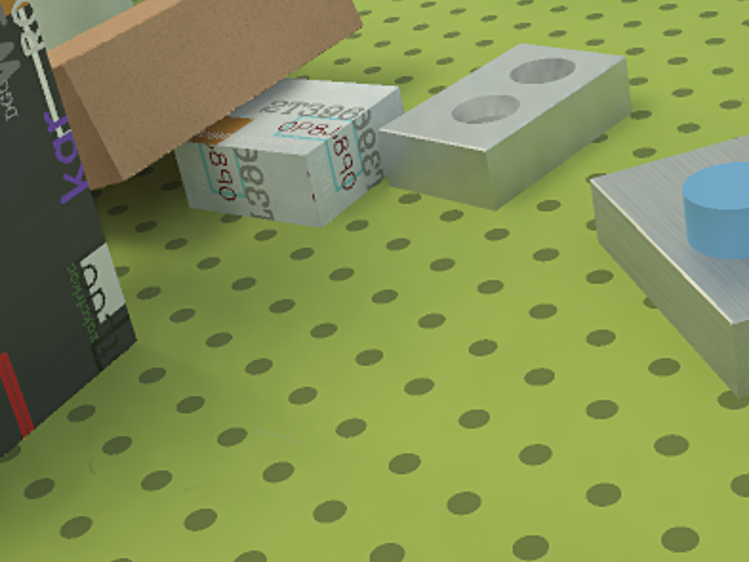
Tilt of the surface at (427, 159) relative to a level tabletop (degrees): 90
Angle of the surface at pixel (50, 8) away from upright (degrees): 2
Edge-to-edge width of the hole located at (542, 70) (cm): 2
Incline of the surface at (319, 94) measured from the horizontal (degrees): 0
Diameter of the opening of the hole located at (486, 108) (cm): 2
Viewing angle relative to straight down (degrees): 61
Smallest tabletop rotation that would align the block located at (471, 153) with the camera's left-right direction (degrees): 47
